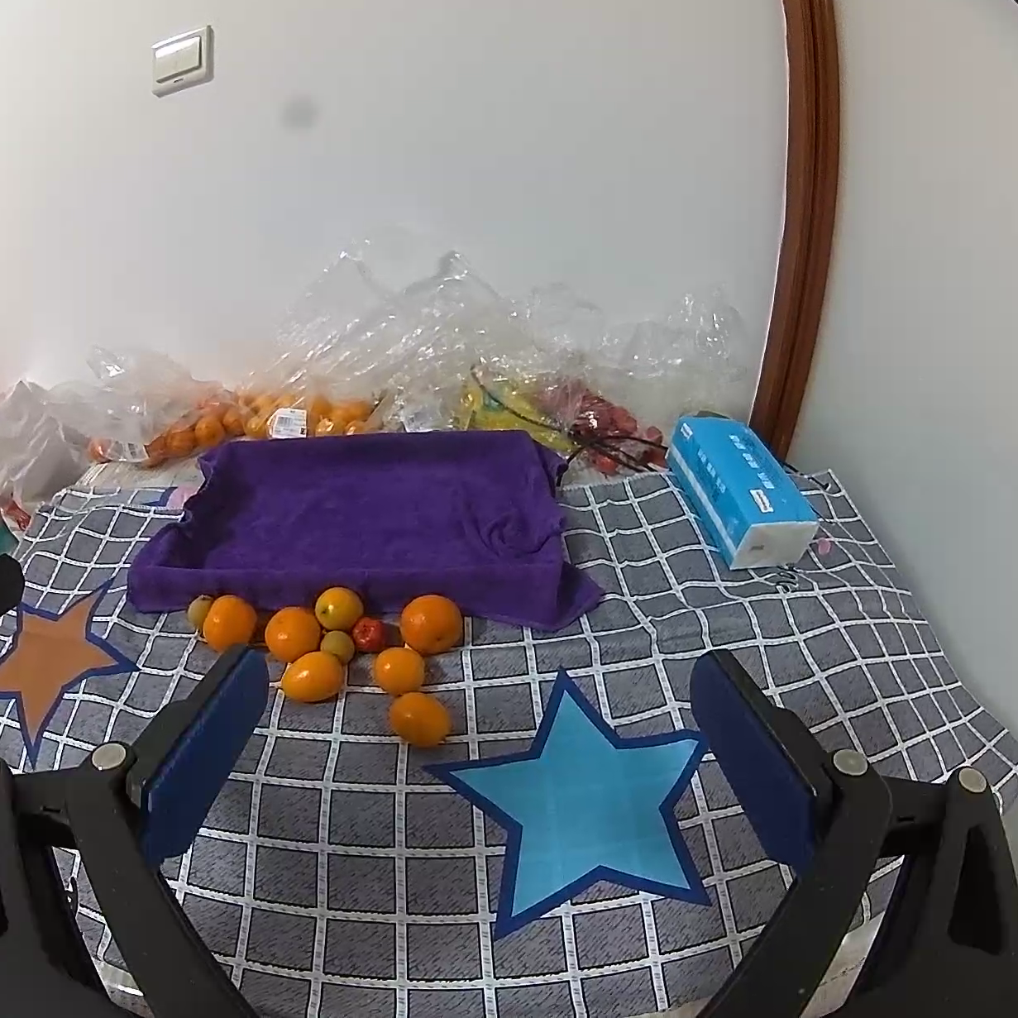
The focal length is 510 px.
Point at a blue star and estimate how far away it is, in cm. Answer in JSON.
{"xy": [586, 803], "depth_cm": 24.7}
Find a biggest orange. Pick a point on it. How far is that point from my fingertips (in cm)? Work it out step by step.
Where the fingertips would meet: pixel (484, 647), depth ≈ 12.9 cm
Biggest orange: pixel (430, 620), depth ≈ 32.7 cm
Ahead = object depth - fingertip depth = 32.7 - 12.9 = 19.8 cm
Right of the fingertips ≈ -3.4 cm
Down from the fingertips ≈ 3.8 cm
Total distance = √(ahead² + right² + down²) = √(19.8² + (-3.4)² + 3.8²) = 20.4 cm
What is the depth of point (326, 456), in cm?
51.5
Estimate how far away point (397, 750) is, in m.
0.28
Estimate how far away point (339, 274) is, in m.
0.49
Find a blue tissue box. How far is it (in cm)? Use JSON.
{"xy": [757, 515], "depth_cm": 36.8}
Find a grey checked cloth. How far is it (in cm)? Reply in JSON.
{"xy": [338, 881], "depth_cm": 20.8}
